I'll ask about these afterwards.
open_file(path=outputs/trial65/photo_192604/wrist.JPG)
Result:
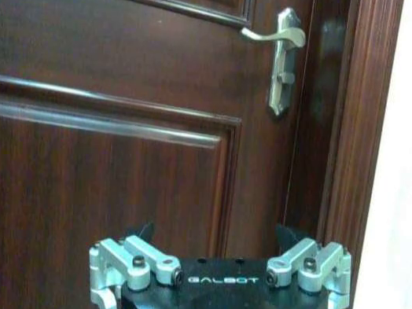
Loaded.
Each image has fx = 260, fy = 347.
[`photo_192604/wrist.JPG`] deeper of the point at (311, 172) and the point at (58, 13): The point at (311, 172).
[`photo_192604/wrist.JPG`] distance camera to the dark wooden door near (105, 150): 43 cm.
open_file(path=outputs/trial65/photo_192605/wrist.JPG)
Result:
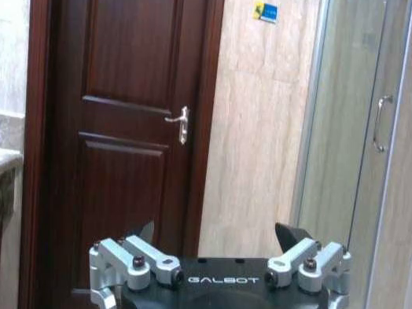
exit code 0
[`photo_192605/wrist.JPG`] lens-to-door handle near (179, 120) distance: 130 cm.
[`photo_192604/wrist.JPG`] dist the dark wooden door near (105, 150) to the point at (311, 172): 35 cm.
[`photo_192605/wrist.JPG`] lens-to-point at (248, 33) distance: 123 cm.
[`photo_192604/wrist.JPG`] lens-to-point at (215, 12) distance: 44 cm.
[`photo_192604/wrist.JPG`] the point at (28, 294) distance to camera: 43 cm.
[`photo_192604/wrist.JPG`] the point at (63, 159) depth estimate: 41 cm.
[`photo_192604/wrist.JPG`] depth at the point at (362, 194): 40 cm.
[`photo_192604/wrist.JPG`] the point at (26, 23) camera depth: 37 cm.
